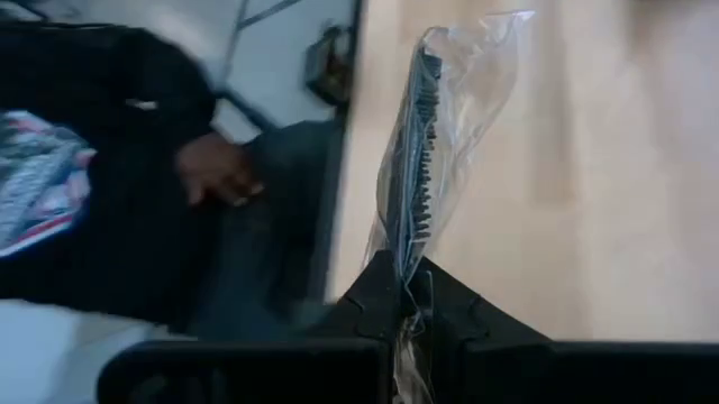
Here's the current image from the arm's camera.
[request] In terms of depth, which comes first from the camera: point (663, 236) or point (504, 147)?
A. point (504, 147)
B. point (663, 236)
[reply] B
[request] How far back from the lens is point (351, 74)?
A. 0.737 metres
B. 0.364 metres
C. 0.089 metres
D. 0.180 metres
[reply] B
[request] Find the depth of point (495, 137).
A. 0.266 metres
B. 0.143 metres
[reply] A
